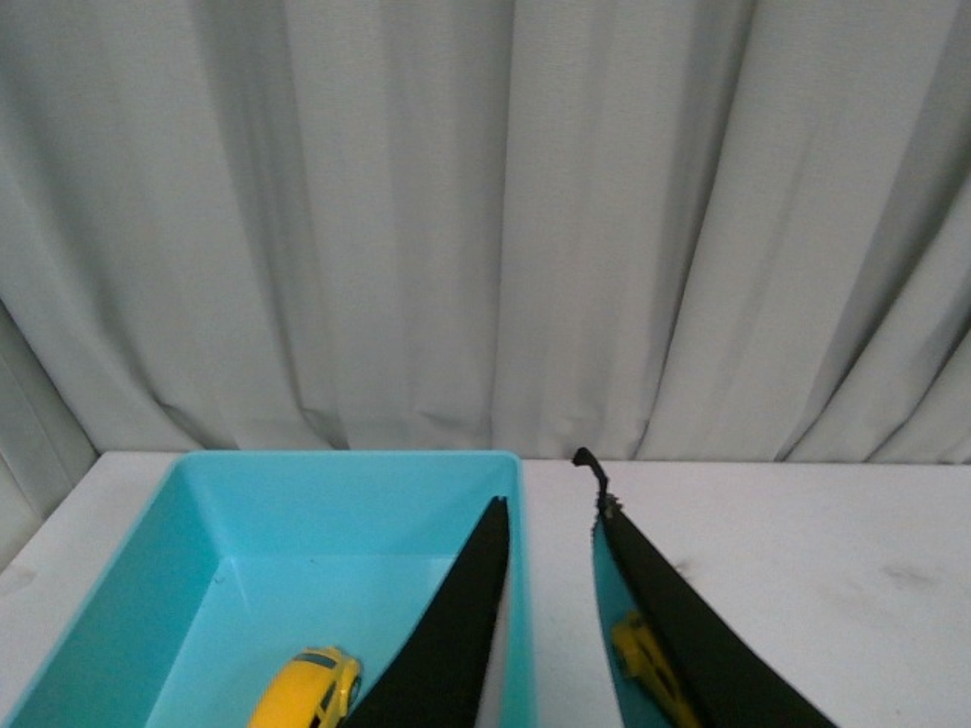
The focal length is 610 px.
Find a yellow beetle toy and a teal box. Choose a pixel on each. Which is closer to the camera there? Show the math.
Yellow beetle toy: pixel (307, 690), depth: about 34.1 cm
Teal box: pixel (229, 502), depth: about 44.0 cm
Comparison: 34.1 < 44.0
Closer: yellow beetle toy
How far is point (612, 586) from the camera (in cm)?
8.6
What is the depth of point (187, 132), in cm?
36.6
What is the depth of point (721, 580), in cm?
46.3
